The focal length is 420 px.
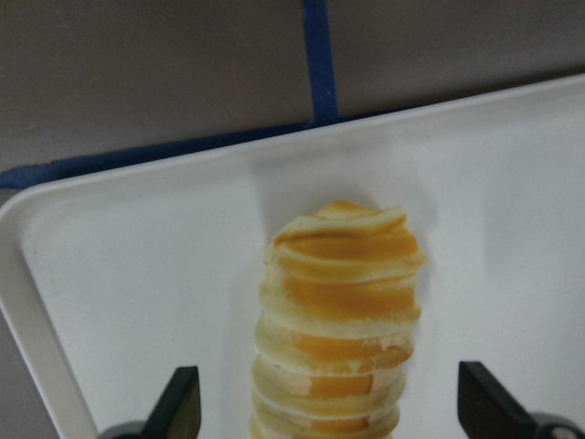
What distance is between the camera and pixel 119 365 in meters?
0.193

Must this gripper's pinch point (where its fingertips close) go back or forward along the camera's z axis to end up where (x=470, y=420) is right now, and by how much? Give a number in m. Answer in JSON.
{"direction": "back", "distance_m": 0.023}

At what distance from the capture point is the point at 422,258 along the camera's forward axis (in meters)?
0.160

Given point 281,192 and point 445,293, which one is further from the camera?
point 445,293

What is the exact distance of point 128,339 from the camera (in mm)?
190

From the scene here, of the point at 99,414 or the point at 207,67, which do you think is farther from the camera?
the point at 99,414

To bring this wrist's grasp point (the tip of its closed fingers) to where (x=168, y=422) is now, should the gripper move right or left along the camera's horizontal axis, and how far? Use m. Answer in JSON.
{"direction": "left", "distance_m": 0.045}

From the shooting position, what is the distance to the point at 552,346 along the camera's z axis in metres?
0.215

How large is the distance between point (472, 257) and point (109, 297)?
0.164 m

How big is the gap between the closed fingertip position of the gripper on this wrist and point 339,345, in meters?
0.017

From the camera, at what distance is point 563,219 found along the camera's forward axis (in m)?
0.195

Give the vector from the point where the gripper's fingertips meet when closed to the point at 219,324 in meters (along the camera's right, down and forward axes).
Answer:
(-0.046, -0.011, 0.032)

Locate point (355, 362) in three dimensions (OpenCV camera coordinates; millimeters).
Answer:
(21, 53, 152)

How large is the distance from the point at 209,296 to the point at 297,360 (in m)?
0.054

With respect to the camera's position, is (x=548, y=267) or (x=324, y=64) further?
(x=548, y=267)

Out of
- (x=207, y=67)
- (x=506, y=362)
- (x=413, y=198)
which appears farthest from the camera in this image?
(x=506, y=362)

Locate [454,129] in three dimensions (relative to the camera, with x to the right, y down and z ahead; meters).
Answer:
(0.066, -0.036, 0.177)

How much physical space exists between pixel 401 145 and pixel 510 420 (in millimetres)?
107

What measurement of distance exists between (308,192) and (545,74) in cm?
11.0

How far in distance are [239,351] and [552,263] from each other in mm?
154

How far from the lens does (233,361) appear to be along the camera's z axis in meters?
0.198

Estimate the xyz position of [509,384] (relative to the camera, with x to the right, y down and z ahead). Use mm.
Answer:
(110, 87, 219)

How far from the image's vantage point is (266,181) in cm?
17.5

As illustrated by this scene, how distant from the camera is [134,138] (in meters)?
0.167

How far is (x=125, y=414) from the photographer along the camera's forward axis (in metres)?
0.201

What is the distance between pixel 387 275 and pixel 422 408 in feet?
0.352

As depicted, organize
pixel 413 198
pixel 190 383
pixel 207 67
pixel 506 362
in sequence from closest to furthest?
pixel 190 383
pixel 207 67
pixel 413 198
pixel 506 362
